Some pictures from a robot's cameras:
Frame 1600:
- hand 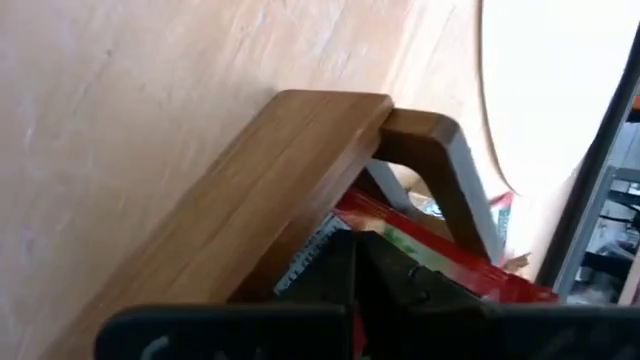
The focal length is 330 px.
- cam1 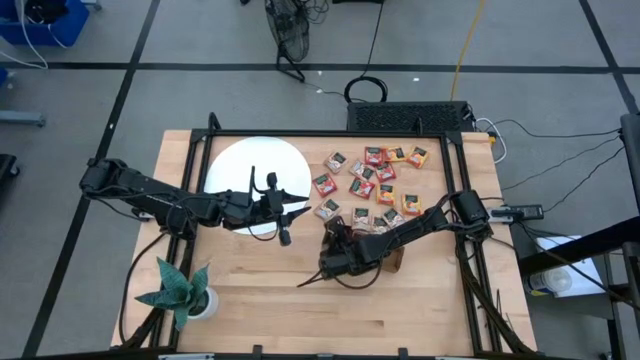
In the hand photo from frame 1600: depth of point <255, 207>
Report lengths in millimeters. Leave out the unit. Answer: 83
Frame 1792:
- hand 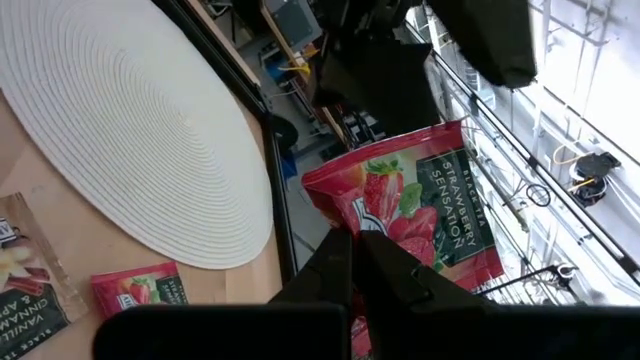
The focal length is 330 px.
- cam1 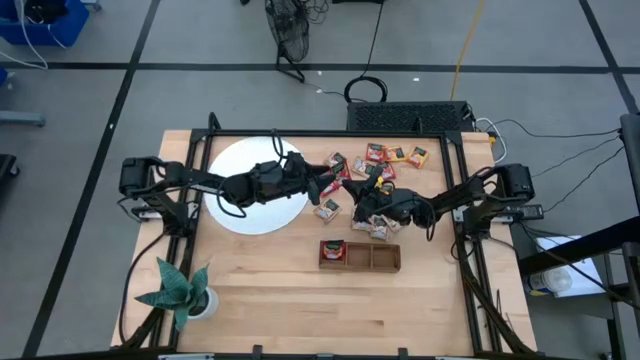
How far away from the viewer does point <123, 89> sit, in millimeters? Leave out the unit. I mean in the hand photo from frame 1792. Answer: 302
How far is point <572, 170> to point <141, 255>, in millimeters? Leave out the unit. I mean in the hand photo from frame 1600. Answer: 435
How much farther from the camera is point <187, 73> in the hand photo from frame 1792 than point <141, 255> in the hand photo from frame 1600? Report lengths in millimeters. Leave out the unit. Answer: 343
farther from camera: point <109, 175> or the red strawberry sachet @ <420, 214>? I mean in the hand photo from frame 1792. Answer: point <109, 175>
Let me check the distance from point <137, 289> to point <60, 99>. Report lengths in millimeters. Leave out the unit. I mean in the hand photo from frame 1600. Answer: 51
